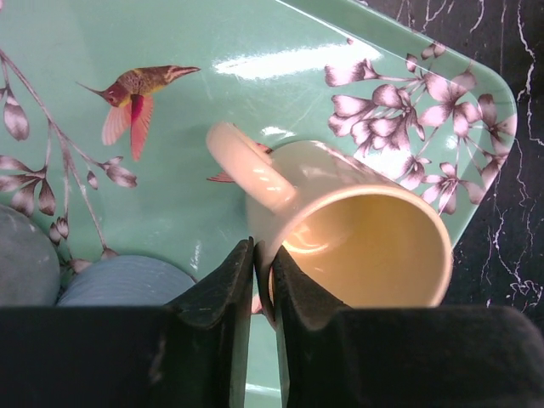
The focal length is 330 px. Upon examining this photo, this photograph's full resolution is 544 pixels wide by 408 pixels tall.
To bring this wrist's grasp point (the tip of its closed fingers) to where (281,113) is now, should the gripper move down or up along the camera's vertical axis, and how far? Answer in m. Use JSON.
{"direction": "up", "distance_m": 0.077}

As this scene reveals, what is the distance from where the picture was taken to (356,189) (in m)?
0.119

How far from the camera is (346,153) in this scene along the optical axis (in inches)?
8.79

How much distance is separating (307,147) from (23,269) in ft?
0.556

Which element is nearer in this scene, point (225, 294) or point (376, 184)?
point (225, 294)

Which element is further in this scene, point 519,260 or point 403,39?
point 519,260

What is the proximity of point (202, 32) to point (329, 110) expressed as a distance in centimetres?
8.9

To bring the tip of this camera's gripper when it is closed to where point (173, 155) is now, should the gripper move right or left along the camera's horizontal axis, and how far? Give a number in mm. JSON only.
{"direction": "left", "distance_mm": 56}

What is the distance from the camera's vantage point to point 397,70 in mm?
210

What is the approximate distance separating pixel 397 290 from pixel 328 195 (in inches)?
2.94

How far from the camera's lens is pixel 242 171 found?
13.1 centimetres

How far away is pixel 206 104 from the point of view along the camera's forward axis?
0.203m

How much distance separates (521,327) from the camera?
33 mm

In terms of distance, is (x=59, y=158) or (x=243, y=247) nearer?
(x=243, y=247)

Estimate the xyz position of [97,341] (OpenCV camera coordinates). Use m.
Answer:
(-0.016, 0.013, 0.032)

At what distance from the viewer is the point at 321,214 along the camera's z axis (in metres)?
0.204

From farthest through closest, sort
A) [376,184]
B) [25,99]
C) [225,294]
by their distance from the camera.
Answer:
[25,99] → [376,184] → [225,294]

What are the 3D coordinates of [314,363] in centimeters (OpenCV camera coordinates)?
(0.7, 2.3, 4.9)

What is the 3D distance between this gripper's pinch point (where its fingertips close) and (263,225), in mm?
16

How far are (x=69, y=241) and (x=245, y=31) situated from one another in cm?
17.5

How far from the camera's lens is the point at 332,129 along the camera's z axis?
21.7 centimetres

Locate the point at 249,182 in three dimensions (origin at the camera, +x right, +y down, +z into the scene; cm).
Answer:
(-0.6, -0.9, 13.2)

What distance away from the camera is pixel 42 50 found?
7.23 inches

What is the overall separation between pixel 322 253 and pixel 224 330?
0.148 m

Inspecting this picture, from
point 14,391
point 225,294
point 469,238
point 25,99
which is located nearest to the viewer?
point 14,391

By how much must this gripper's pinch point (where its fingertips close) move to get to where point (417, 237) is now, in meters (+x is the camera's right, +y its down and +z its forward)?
(0.072, -0.004, 0.004)

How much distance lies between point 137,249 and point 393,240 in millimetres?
164
